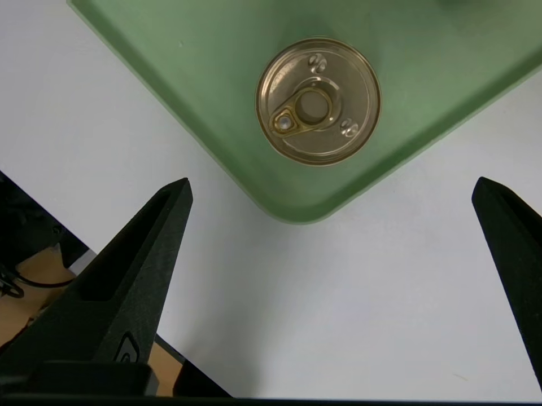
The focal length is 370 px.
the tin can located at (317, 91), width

The tin can located at (317, 91): about 6.4 cm.

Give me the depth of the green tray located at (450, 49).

Looks like 20.7 cm.

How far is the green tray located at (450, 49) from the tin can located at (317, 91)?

Somewhere around 8.4 cm.

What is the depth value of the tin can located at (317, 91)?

Close to 18.9 cm.

